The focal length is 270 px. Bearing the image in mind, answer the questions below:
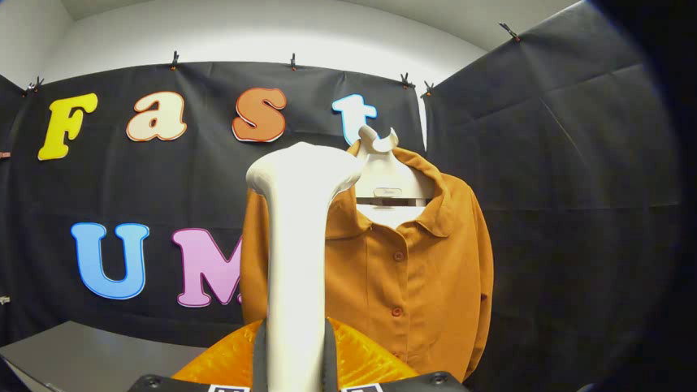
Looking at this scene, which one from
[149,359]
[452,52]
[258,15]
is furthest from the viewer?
[452,52]

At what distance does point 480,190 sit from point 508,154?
19.7cm

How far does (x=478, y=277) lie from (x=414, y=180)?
239 mm

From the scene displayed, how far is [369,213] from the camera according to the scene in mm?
400

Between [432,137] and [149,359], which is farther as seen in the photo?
[432,137]

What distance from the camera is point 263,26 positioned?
1010 mm

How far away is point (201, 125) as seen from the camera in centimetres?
82.2

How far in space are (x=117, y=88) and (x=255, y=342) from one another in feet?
3.87

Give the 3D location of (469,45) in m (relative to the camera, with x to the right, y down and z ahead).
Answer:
(1.143, -1.492, 1.802)

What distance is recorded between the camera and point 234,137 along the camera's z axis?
0.87 meters

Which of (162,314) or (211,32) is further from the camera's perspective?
(211,32)

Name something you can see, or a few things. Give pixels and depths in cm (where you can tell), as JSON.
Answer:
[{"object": "hanger", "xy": [385, 178]}, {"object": "rust-orange buttoned shirt", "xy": [414, 269], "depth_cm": 39.5}, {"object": "white garment steamer", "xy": [296, 269], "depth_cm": 12.6}]

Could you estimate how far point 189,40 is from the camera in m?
0.84

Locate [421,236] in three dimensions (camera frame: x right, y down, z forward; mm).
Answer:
(115, 71, 402)

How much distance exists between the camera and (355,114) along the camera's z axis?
1.08 m

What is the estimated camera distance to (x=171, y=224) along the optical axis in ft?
2.40

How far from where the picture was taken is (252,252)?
0.34 m

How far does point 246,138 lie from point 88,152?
0.63 meters
